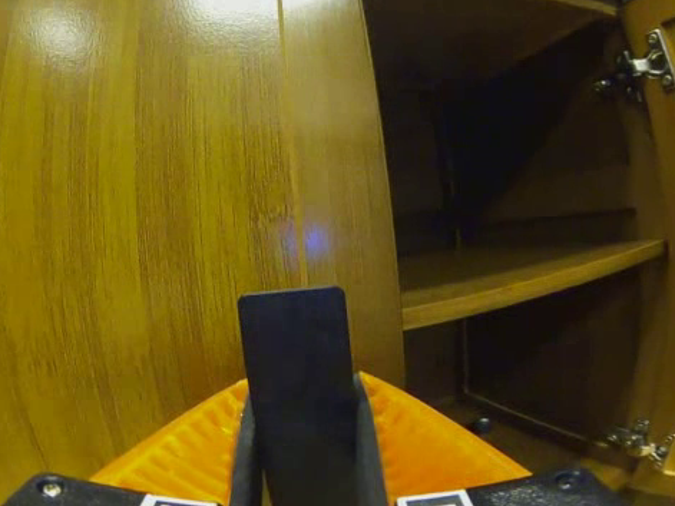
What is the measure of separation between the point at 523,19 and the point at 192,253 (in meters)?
0.306

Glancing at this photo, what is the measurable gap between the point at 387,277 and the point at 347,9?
109mm

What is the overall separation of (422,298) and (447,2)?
0.209 meters

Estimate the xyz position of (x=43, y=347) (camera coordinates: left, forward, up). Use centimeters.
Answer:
(9.6, 12.9, -4.1)

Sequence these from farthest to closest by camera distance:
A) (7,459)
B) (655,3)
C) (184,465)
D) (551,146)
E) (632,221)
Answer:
1. (551,146)
2. (632,221)
3. (655,3)
4. (7,459)
5. (184,465)

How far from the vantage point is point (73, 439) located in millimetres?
132

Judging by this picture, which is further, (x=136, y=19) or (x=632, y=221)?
(x=632, y=221)

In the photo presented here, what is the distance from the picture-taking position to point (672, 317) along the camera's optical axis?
295mm

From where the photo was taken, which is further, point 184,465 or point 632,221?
point 632,221

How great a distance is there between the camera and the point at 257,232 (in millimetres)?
143

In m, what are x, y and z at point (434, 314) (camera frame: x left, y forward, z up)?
(-0.048, 0.224, -0.036)

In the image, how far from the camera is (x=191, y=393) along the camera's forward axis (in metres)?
0.140

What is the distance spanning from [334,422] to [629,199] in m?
0.330

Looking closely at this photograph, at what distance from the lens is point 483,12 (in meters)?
0.266

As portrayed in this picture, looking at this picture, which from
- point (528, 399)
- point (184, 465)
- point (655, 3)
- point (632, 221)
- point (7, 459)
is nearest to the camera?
point (184, 465)

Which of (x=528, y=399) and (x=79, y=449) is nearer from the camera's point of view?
(x=79, y=449)

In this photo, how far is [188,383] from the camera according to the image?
0.140 metres

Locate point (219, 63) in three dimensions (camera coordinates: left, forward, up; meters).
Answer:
(0.040, 0.139, 0.072)

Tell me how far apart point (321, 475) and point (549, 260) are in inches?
10.52

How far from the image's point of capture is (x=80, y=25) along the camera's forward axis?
126 mm

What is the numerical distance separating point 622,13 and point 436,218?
35.6 cm

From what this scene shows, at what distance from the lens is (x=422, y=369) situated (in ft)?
2.109

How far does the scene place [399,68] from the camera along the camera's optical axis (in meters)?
0.411
